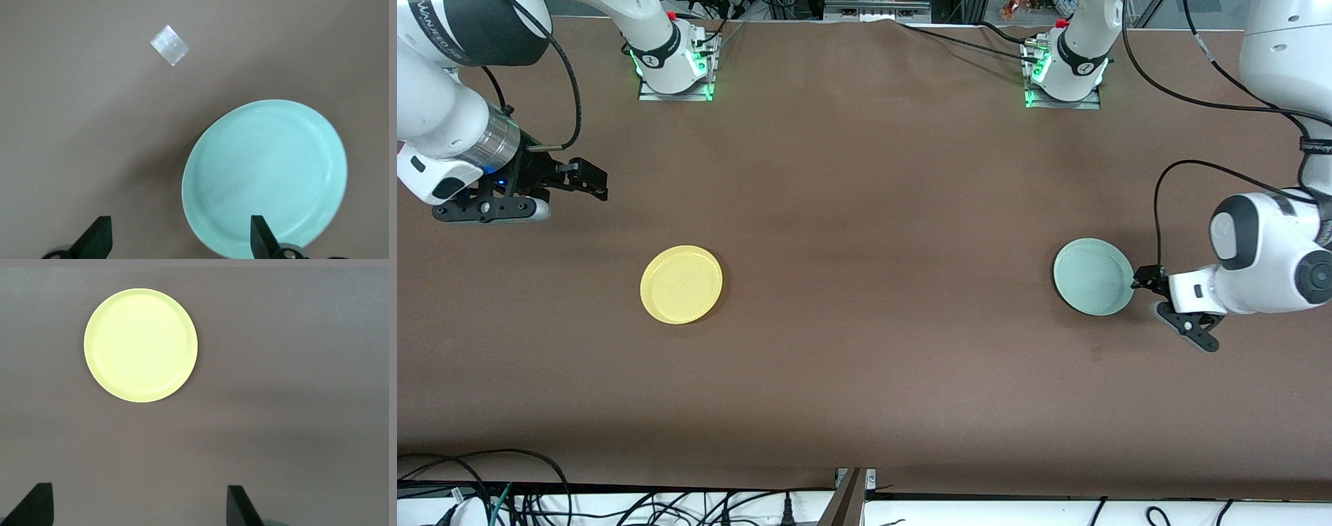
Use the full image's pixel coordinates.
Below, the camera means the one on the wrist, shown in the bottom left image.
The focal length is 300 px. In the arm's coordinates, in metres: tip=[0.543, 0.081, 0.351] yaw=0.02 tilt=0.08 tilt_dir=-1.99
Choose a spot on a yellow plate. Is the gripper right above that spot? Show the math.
Yellow plate: at (141, 345)
Where the gripper would land: (161, 381)
Gap right in the picture ~ -0.032 m
Gap up in the picture ~ 0.062 m
Picture right, in the arm's axes = (cos(yaw), sin(yaw)) = (cos(0.02), sin(0.02)) = (1.000, 0.020)
Picture up, in the arm's axes = (-sin(yaw), cos(yaw)) = (-0.020, 1.000)
Move = gap right * picture right + gap up * picture up = -0.032 * (1.000, 0.020) + 0.062 * (-0.020, 1.000) = (-0.033, 0.061) m
New position = tip + move = (0.543, 0.081) + (-0.033, 0.061) = (0.510, 0.142) m
Length of the move = sqrt((-0.033)**2 + 0.061**2) = 0.069 m
Lined up (within 0.02 m)? 0.069 >= 0.02, so no
